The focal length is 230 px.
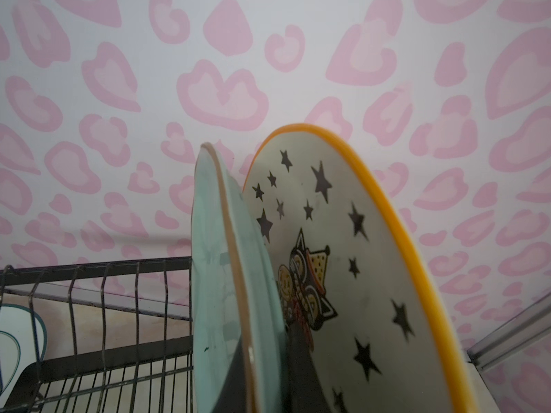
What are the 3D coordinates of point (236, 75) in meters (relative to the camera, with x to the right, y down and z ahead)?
(-0.042, -0.132, 0.248)

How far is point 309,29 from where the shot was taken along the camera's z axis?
0.227m

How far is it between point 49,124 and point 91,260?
0.227m

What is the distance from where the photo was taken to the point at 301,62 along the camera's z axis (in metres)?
0.241

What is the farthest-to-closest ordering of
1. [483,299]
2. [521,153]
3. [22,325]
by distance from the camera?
[483,299] > [22,325] > [521,153]

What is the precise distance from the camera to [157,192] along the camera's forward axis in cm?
32.5

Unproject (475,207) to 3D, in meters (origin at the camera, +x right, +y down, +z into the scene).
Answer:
(0.276, 0.001, 0.327)

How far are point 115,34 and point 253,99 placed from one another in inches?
5.86

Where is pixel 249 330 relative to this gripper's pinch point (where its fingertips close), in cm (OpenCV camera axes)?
(-0.4, -1.8, -2.8)

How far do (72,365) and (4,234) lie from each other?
0.823 ft

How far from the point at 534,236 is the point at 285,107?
407 millimetres

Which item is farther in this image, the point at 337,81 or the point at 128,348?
the point at 128,348

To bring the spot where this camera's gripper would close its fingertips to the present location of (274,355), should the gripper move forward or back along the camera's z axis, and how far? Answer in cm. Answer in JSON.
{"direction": "back", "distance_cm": 2.5}

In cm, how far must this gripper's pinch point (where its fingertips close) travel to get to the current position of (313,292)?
3.9

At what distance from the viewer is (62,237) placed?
0.373 m

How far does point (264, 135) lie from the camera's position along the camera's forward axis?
0.920 ft

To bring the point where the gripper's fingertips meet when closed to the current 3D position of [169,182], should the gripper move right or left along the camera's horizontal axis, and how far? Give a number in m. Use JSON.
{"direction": "left", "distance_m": 0.143}

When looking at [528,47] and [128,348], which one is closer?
[528,47]

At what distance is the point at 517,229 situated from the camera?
344 millimetres

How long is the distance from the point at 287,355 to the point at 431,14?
0.294 meters

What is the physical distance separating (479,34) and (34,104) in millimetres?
482

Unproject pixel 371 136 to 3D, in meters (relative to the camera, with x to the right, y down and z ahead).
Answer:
(0.114, -0.079, 0.279)

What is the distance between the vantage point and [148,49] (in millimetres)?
236

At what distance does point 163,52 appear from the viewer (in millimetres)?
237

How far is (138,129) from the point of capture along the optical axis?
27.9 cm

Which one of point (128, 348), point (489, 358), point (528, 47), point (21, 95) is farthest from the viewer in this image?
point (489, 358)

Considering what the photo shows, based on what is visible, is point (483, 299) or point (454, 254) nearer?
point (454, 254)
